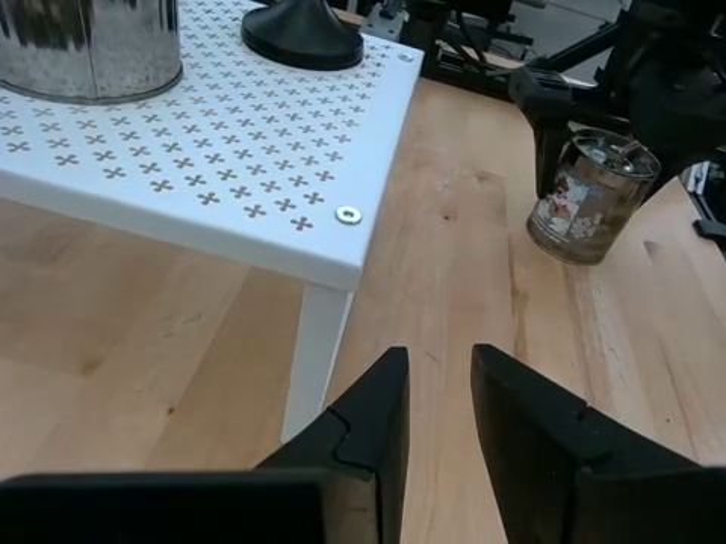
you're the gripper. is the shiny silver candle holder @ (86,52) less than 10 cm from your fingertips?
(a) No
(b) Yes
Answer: (a) No
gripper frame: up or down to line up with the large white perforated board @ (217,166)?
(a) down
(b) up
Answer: (b) up
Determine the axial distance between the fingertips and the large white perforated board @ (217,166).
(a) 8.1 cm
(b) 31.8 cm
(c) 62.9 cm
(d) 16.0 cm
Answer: (a) 8.1 cm
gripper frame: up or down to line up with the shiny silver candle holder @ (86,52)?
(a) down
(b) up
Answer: (b) up
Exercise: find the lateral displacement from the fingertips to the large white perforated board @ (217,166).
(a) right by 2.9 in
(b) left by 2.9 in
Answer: (b) left by 2.9 in
